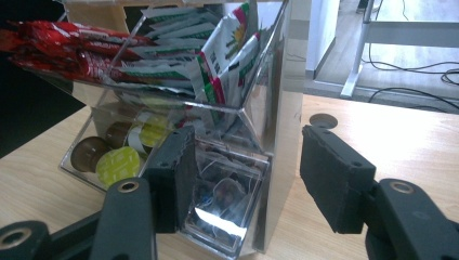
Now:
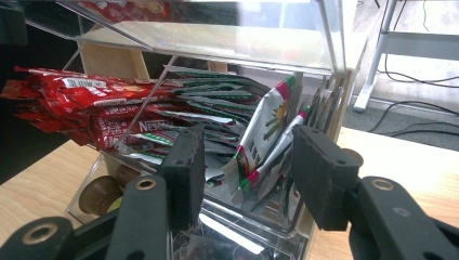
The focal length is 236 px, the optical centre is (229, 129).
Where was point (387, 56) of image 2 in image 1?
[370, 46]
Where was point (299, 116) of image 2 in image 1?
[253, 36]
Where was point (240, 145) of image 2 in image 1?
[201, 52]
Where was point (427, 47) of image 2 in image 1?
[406, 34]
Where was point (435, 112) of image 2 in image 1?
[417, 96]
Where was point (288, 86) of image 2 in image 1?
[243, 11]
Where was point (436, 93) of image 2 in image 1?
[418, 79]
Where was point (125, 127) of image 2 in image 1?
[108, 62]
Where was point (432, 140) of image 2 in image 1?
hidden
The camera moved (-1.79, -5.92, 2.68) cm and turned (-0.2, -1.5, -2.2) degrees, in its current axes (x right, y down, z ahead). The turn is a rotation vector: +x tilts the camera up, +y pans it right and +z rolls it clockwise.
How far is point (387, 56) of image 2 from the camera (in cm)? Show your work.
Match in image 1: (370, 46)
Lens distortion: small
Without the rotation = (370, 46) rotated by (0.2, 1.5, 2.2) degrees = (382, 49)
Shift in y = 49 - 56 = -7 px, too small to triangulate
Estimated depth ≈ 203.7 cm
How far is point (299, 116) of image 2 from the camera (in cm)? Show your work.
Match in image 1: (253, 36)
Lens distortion: small
Without the rotation = (253, 36) rotated by (0.2, 1.5, 2.2) degrees = (263, 36)
Shift in y = 36 - 116 = -80 px
Pixels from centre = 36 - 129 = -93 px
Depth = (focal length × move down - pixels from centre × move ahead) / shift = (236 × (-5.92) - (-93) × 2.68) / (-80) = (-1397.12 - (-249.24)) / (-80) = -1147.88 / (-80) = 14.3 cm
